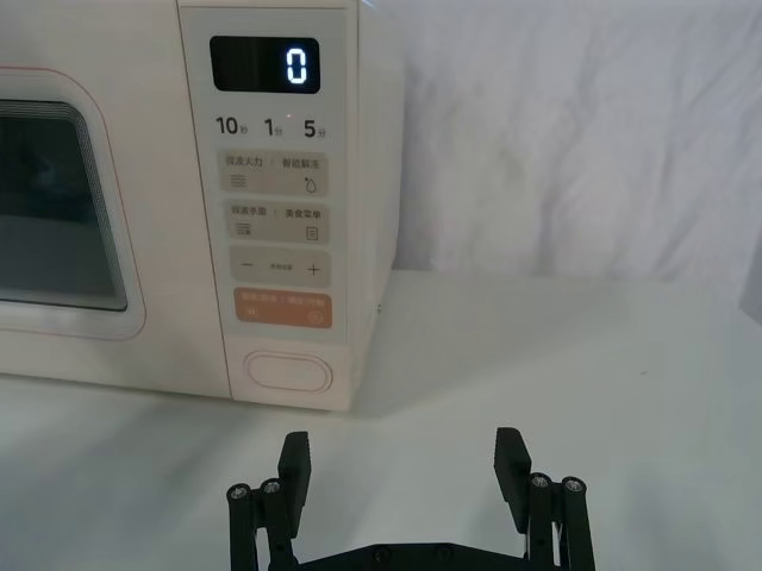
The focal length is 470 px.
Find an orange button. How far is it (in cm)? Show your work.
Pixel: (257, 306)
Opposite edges: (236, 304), (331, 312)
Size in pixels = √((331 − 236)² + (312 − 304)²) = 95 px
Actual size ≈ 5.7 cm
Depth = focal length × actual size ÷ size in pixels = 470 × 5.7 ÷ 95 = 28.2 cm
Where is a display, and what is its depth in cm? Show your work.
Pixel: (247, 64)
Opposite edges: (212, 63), (319, 66)
Size in pixels = √((319 − 212)² + (66 − 63)²) = 107 px
Actual size ≈ 5.1 cm
Depth = focal length × actual size ÷ size in pixels = 470 × 5.1 ÷ 107 = 22.4 cm
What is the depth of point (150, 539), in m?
0.234
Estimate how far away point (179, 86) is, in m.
0.227
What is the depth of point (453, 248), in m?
0.611
